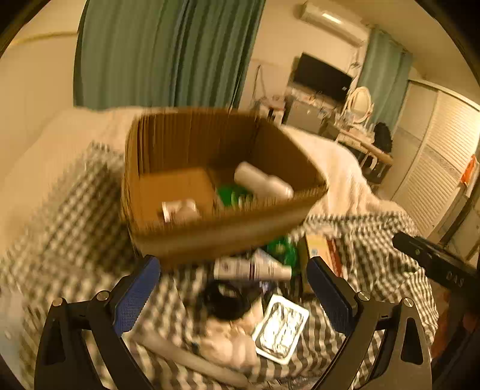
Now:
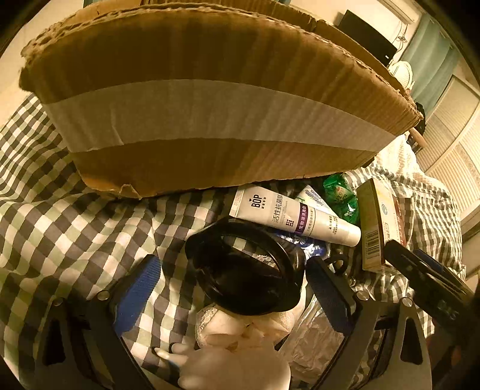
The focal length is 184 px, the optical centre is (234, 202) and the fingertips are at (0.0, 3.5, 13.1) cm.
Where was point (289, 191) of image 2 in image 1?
[248, 256]
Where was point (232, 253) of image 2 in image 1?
[220, 294]
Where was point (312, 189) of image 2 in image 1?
[262, 250]
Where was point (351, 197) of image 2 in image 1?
[287, 250]
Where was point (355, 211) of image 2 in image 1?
[291, 258]
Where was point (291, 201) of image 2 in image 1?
[244, 265]
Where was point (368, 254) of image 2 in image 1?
[305, 281]
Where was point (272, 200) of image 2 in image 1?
[234, 266]
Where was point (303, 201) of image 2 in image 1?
[255, 261]
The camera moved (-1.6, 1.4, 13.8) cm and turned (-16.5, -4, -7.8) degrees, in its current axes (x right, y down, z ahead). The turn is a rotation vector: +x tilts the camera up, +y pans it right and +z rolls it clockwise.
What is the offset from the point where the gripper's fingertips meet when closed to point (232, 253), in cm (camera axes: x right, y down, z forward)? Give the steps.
Match in image 1: (220, 294)
Lens distortion: too large to triangulate
Estimated depth ≈ 10.9 cm
Right of the camera = (x − centre x) × depth ÷ focal length = (232 − 234) × 10.9 ÷ 184 = -0.1 cm
Down from the camera = (y − centre y) × depth ÷ focal length = (253 − 202) × 10.9 ÷ 184 = 3.0 cm
Offset = (right, down, depth) − fingertips = (-0.1, 3.0, 10.9) − (0.0, 3.5, 13.1) = (-0.1, -0.5, -2.2) cm
If I closed now, would that point be between the fingertips? yes
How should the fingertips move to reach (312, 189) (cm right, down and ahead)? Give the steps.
Match in image 1: (262, 250)
Lens distortion: too large to triangulate
Estimated depth ≈ 17.0 cm
Right of the camera ≈ 7.7 cm
Down from the camera ≈ -1.3 cm
Offset = (right, down, depth) − fingertips = (7.7, -1.3, 17.0) − (0.0, 3.5, 13.1) = (7.7, -4.8, 3.9) cm
If I closed now, would that point be between the fingertips? no
